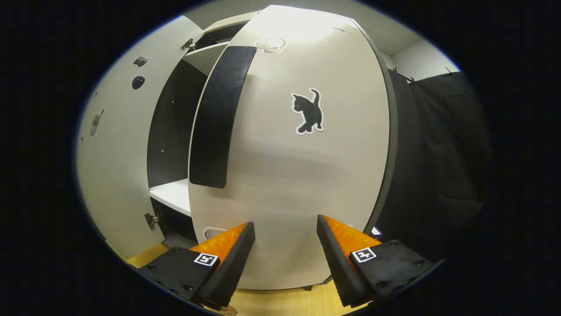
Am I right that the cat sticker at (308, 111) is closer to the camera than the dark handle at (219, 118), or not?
no

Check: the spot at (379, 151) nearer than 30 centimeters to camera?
yes

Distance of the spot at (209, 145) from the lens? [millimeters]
approx. 109 millimeters

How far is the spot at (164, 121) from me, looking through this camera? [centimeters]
approx. 26.4 centimeters

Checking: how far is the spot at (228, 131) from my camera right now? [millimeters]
approx. 108 millimeters

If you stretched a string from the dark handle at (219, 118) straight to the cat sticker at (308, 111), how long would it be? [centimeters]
approx. 8.8 centimeters

